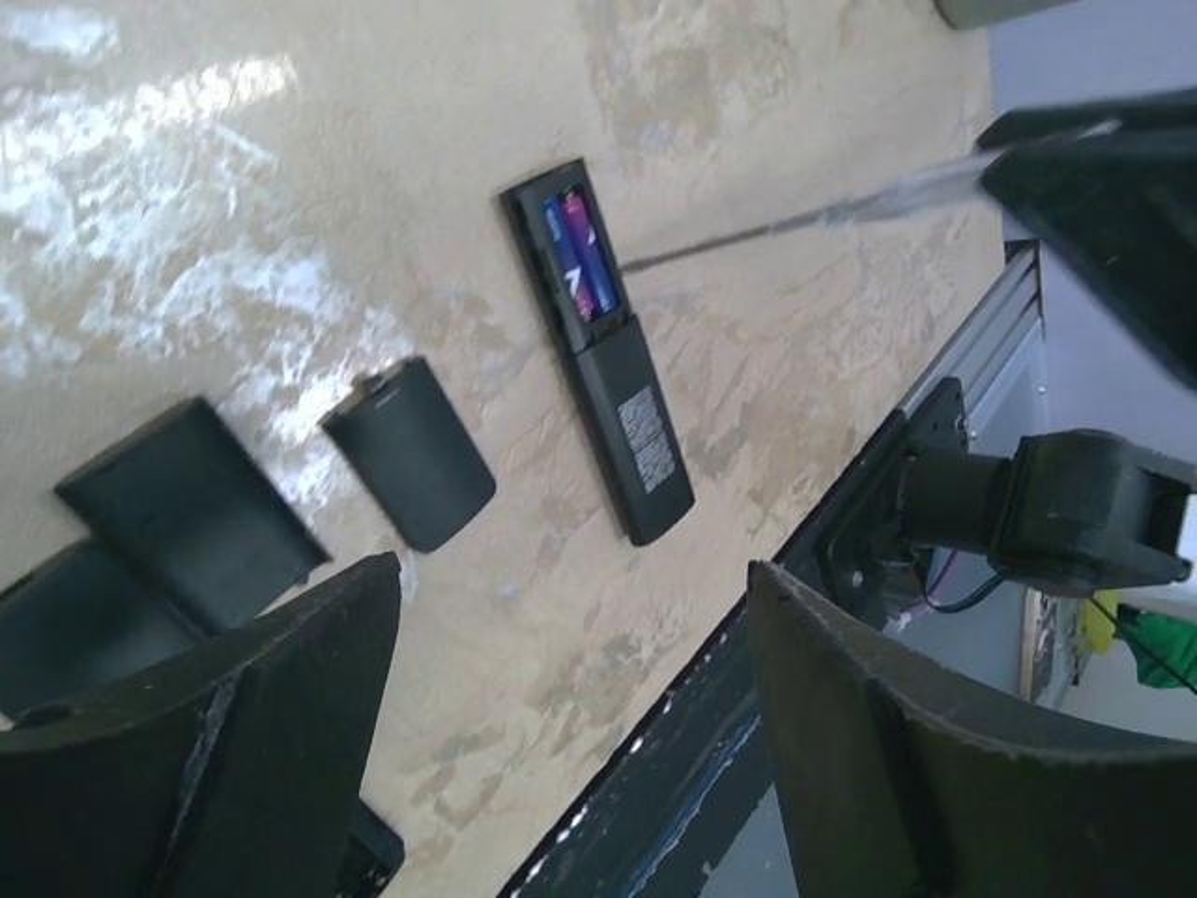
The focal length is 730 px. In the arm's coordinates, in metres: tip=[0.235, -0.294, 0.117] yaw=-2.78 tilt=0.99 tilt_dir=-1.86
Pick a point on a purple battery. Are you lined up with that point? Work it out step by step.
Purple battery: at (584, 234)
Spot straight below the gripper: (347, 504)
Gap right in the image ≈ 0.085 m
Gap up in the image ≈ 0.091 m
Image right, in the arm's axes = (cos(yaw), sin(yaw)) = (cos(-2.78), sin(-2.78)) = (-0.935, -0.354)
Image up, in the arm's axes = (-sin(yaw), cos(yaw)) = (0.354, -0.935)
Move = gap right × image right + gap up × image up = 0.085 × (-0.935, -0.354) + 0.091 × (0.354, -0.935) = (-0.047, -0.115) m
Goal = tip + move = (0.235, -0.294) + (-0.047, -0.115) = (0.188, -0.409) m
Distance to move = √((-0.047)² + (-0.115)²) = 0.124 m
Lined up (within 0.02 m)? 0.124 ≥ 0.02, so no
